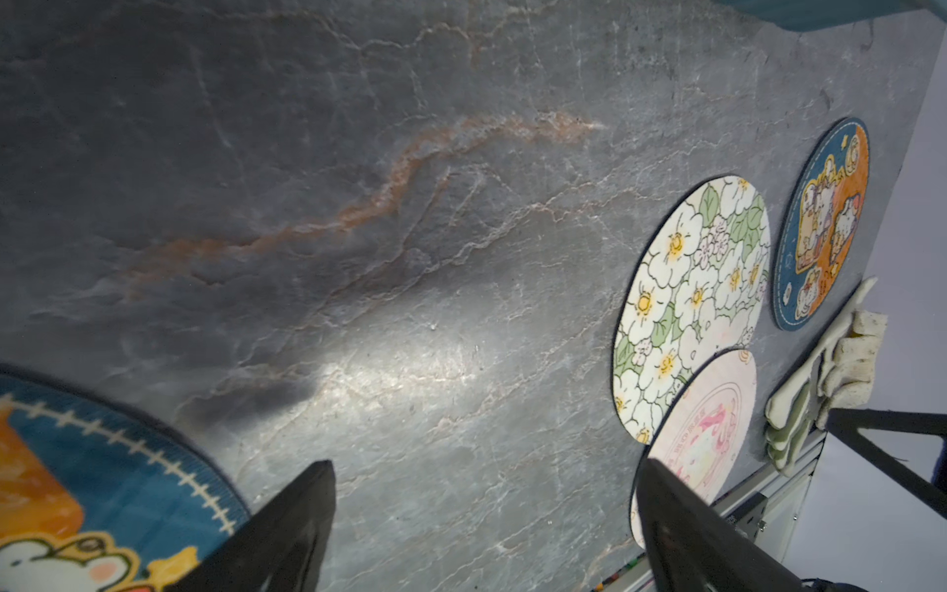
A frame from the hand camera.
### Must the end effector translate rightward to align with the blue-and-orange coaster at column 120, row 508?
nope

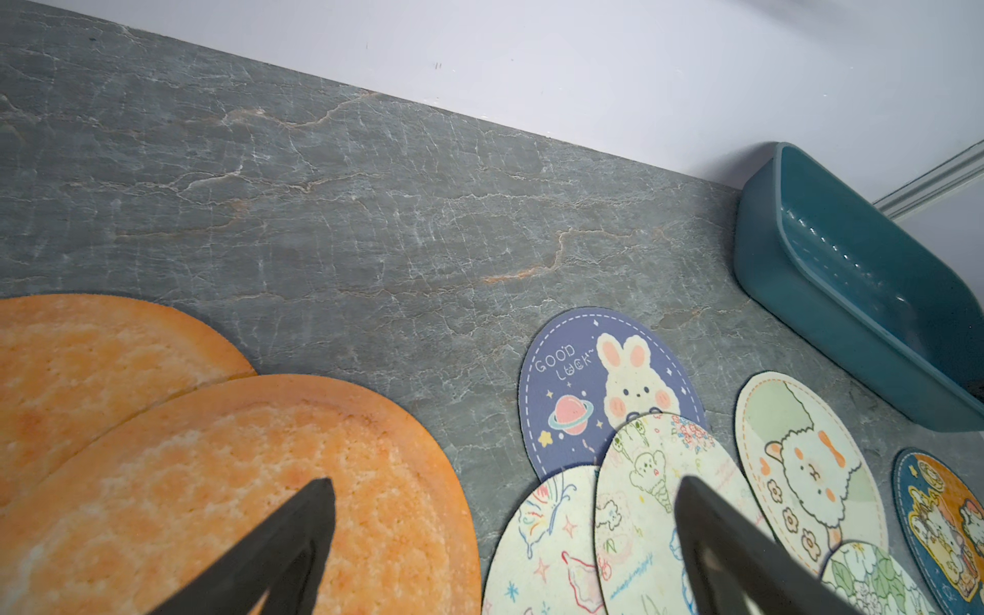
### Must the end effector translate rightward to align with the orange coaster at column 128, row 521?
nope

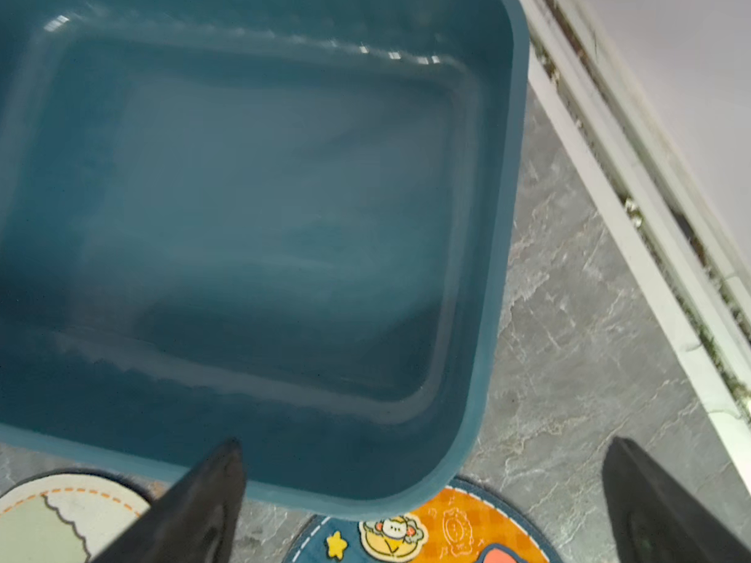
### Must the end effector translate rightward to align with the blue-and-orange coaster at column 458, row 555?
yep

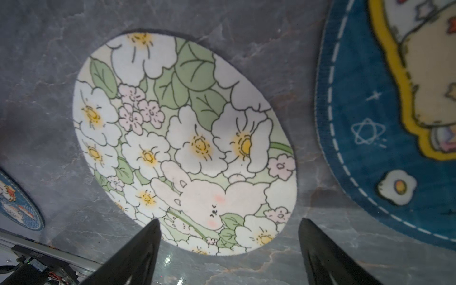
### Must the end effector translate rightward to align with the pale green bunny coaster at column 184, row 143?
nope

